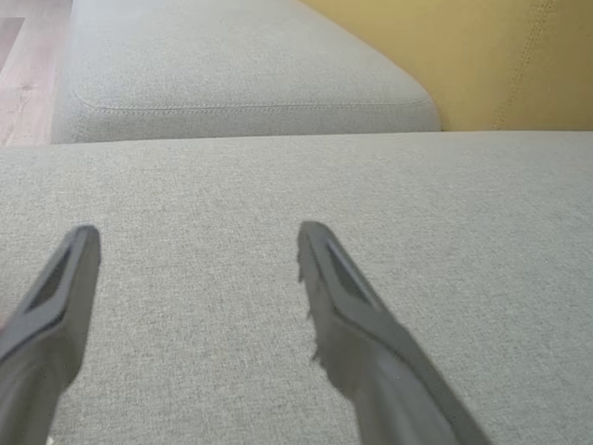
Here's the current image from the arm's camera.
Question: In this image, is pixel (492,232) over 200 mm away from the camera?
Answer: Yes.

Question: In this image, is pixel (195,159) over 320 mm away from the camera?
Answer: Yes.

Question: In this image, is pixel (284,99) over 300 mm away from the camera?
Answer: Yes.

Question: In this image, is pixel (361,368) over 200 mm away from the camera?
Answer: No.

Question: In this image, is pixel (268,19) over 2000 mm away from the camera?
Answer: No.

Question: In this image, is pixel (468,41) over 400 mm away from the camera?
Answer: Yes.

